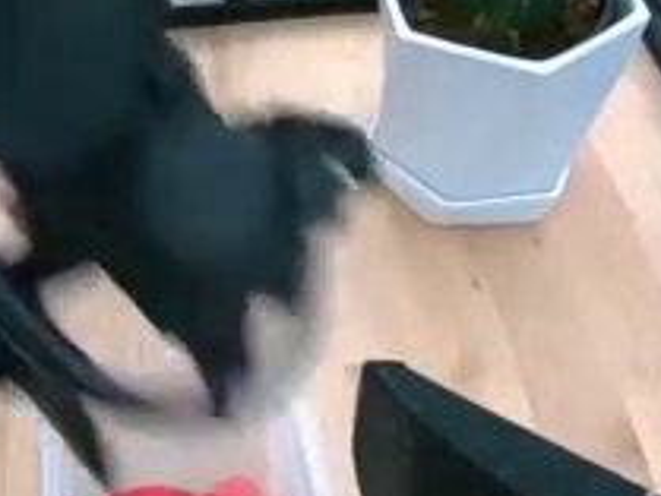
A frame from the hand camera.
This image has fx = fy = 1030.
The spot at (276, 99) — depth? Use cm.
Maybe 72.7 centimetres.
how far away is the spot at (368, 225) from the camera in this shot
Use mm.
I'd estimate 659 millimetres.
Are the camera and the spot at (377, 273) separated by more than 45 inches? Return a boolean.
false
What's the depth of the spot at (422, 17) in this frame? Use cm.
Roughly 60.2 centimetres.
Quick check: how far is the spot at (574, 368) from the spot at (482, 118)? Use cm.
My estimate is 14.4 centimetres.
